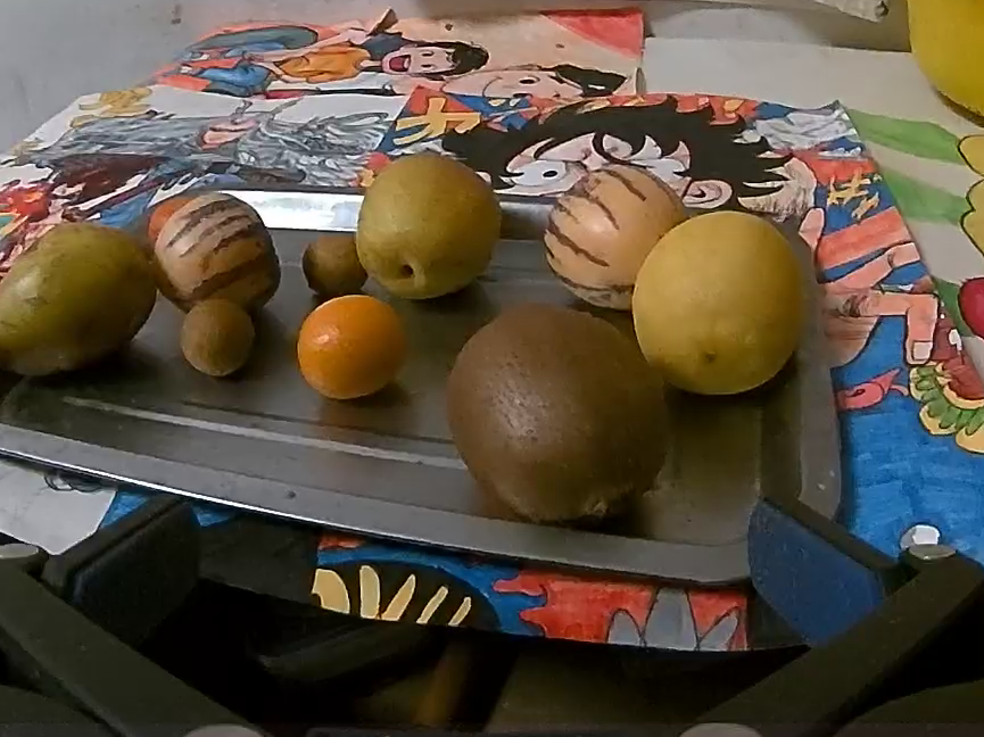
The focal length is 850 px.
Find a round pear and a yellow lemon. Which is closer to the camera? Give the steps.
Round pear: at (428, 225), depth ≈ 30.5 cm
Yellow lemon: at (716, 301), depth ≈ 24.3 cm
Depths: 24.3 < 30.5
Closer: yellow lemon
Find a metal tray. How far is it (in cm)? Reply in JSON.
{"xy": [261, 436], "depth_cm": 27.4}
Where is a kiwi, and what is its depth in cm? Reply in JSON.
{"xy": [556, 413], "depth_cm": 20.4}
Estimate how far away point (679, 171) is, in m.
0.418
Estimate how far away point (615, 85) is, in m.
0.539
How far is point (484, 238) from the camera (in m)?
0.314
